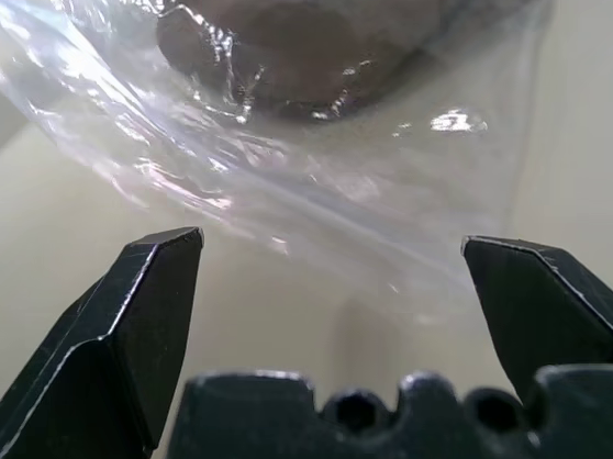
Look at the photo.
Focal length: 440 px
(1) Where along the depth axis is the surface at (x=123, y=271), counting from the camera?
a. 6.9 centimetres
b. 4.5 centimetres
c. 10.7 centimetres
d. 2.9 centimetres
Solution: a
(2) For the surface at (x=147, y=286) and the surface at (x=347, y=333), which is farther from the camera?
a. the surface at (x=347, y=333)
b. the surface at (x=147, y=286)
Solution: a
(3) Of the surface at (x=113, y=369) and the surface at (x=314, y=152), which sits deeper in the scene?
a. the surface at (x=113, y=369)
b. the surface at (x=314, y=152)
Solution: b
(4) Can you tell how far the surface at (x=374, y=130) is from the camera?
a. 17.6 centimetres
b. 4.4 centimetres
c. 8.8 centimetres
d. 35.1 centimetres
Solution: a
(5) How far is the surface at (x=147, y=286) to the surface at (x=170, y=395)?
a. 10.1 centimetres
b. 4.7 centimetres
c. 2.1 centimetres
d. 22.0 centimetres
Solution: c
(6) Distance of the surface at (x=170, y=395) from the lens?
a. 7.5 centimetres
b. 65.1 centimetres
c. 31.7 centimetres
d. 15.5 centimetres
Solution: a
